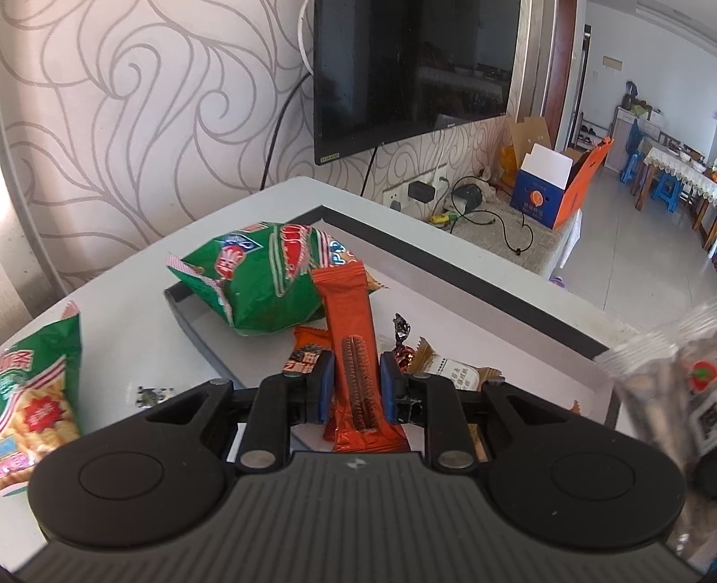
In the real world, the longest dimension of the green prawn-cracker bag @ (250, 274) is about 11 cm.
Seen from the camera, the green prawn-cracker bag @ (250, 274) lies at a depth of 18 cm.
